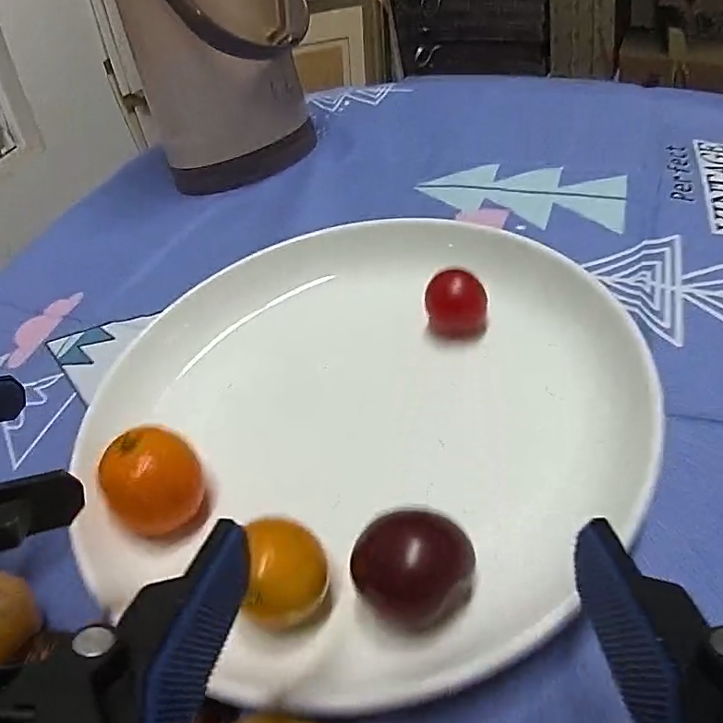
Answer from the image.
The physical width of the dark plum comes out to thirty-eight millimetres.
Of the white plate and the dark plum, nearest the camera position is the dark plum.
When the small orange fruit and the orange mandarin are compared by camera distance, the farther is the orange mandarin.
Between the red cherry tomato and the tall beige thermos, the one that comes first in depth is the red cherry tomato.
